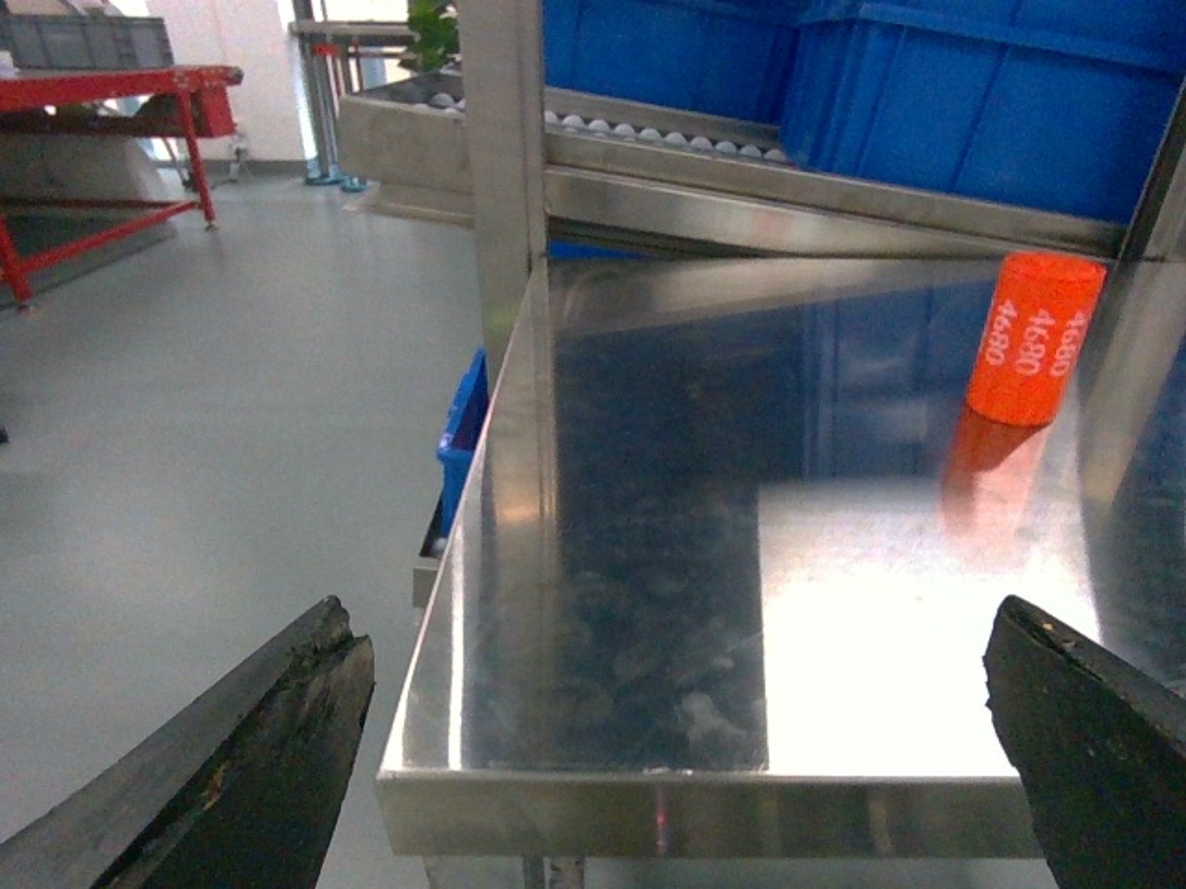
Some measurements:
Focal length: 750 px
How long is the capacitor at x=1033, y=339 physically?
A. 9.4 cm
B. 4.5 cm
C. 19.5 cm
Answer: A. 9.4 cm
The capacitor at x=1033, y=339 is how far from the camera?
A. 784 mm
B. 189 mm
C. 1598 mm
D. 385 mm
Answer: D. 385 mm
